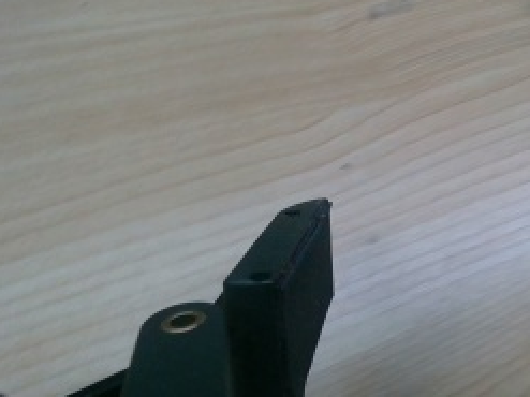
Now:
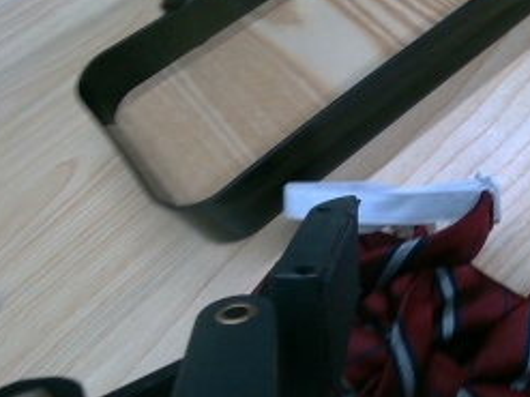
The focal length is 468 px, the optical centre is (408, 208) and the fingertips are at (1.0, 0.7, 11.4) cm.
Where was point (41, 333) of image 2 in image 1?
[447, 34]
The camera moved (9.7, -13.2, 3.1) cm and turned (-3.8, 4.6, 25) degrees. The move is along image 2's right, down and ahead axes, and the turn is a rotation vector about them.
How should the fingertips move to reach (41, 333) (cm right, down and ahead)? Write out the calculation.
Same point in image 1: (447, 34)
Lens distortion: small
Corrected for the turn = (447, 34) rotated by (3.8, -4.6, -25) degrees = (325, 6)
Shift in y = 6 - 333 = -327 px
Pixels from centre = 6 - 208 = -202 px
Depth = (focal length * move down - pixels from centre * move ahead) / shift = (468 * (-13.2) - (-202) * 3.1) / (-327) = (-6177.6 - (-626.2)) / (-327) = -5551.4 / (-327) = 17.0 cm
Right of the camera: about -13.5 cm
Down from the camera: about 4.6 cm
Offset = (right, down, depth) - fingertips = (-13.5, 4.6, 17.0) - (1.0, 0.7, 11.4) = (-14.5, 3.9, 5.6) cm
Would the fingertips close on that exact spot? no
